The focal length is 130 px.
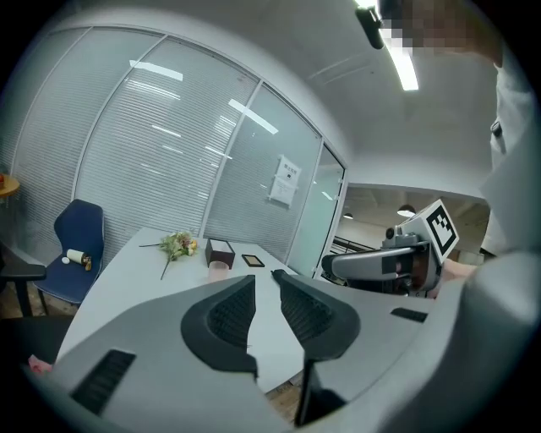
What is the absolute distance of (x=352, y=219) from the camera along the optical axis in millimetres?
4430

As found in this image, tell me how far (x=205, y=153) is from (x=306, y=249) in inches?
72.92

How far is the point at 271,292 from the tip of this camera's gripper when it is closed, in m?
0.519

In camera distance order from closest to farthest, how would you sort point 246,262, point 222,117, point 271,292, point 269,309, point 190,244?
point 269,309, point 271,292, point 190,244, point 246,262, point 222,117

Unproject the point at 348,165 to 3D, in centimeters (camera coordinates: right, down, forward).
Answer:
(160.4, -101.1, 226.3)

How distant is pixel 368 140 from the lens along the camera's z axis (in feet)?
7.015

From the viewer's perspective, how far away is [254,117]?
3.359ft

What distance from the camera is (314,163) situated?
1610 mm

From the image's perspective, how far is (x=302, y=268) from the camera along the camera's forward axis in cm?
200.2

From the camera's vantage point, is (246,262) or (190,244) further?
(246,262)

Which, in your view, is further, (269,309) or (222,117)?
(222,117)

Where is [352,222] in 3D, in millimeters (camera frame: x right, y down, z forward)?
(3233, 313, 4455)

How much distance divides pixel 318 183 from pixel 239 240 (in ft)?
4.709

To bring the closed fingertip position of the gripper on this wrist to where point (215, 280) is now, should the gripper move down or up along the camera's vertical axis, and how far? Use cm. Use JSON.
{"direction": "down", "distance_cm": 18.9}

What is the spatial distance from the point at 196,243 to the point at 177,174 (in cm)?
52.2

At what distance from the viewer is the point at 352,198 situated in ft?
14.280

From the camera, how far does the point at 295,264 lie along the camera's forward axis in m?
1.856

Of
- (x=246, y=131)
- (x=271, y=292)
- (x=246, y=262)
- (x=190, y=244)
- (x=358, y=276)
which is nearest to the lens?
(x=358, y=276)

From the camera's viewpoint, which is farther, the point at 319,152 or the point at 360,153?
the point at 360,153

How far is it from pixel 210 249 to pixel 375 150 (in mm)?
3215

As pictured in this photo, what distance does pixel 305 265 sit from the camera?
2.042 metres

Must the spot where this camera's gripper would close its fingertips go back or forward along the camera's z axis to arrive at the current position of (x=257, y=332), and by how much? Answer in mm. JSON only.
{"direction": "forward", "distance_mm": 184}

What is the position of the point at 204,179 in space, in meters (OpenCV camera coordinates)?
(-0.504, -0.270, 0.896)

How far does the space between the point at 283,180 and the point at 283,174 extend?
6.3 cm

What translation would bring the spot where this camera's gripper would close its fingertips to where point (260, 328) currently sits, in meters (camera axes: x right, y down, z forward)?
(-0.036, 0.296, 0.204)

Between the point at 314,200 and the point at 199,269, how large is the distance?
5.659 ft

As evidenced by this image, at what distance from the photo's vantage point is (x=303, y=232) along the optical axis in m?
1.811
